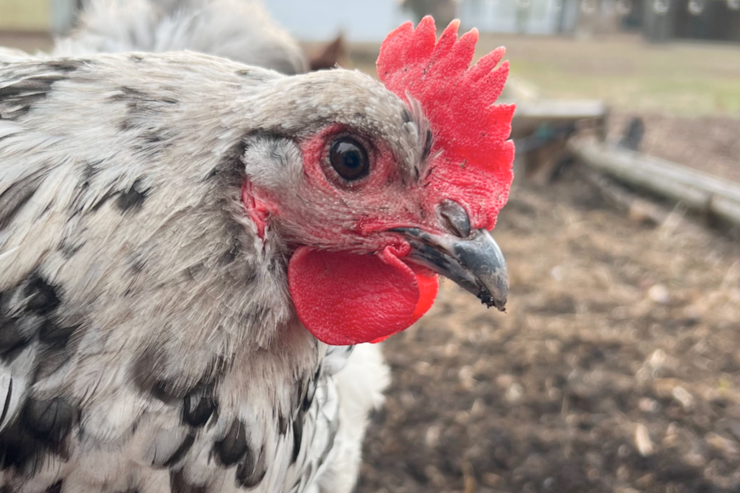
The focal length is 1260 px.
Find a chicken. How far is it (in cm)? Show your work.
Position in the image: (184, 25)
Edges: (79, 19), (295, 40)
Apparent span = √((295 - 79)² + (40 - 19)²) = 217 px
Actual span ≈ 20.0 cm
Depth = focal length · actual span / apparent span = 1260 · 20.0 / 217 = 116.1 cm
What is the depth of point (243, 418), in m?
0.76
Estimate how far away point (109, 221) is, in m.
0.74
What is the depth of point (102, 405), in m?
0.73
